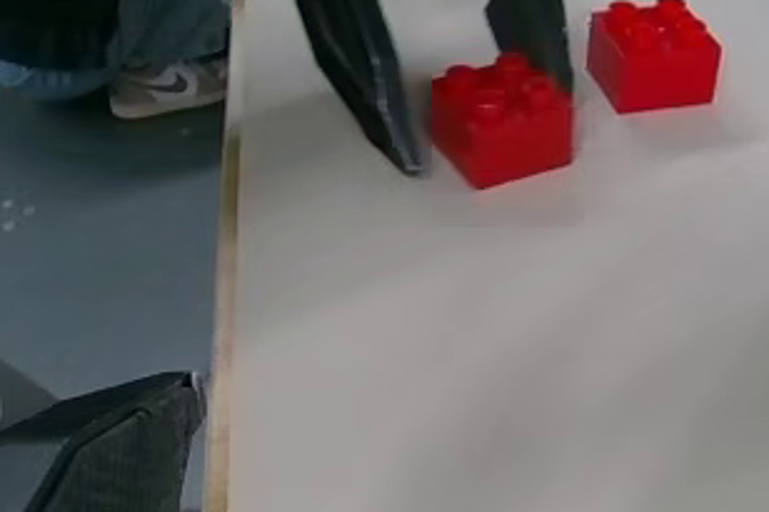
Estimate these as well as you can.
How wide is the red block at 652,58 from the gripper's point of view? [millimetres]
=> 39mm
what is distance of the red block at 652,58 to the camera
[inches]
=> Depth: 11.1in.
